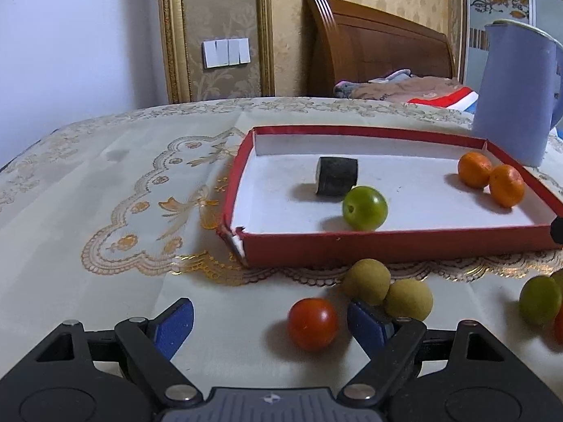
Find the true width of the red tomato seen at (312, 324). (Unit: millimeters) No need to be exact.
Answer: I'd say 27 millimeters.
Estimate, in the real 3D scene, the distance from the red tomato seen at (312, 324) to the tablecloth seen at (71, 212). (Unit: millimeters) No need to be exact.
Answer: About 267 millimeters apart.
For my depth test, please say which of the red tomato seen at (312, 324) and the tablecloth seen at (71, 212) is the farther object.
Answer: The tablecloth is further.
